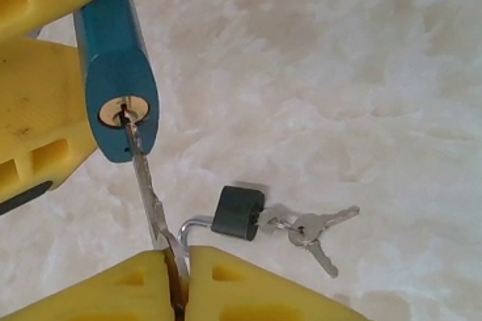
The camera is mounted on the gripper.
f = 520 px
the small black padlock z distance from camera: 0.33 metres.
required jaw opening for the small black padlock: 0.03 metres.
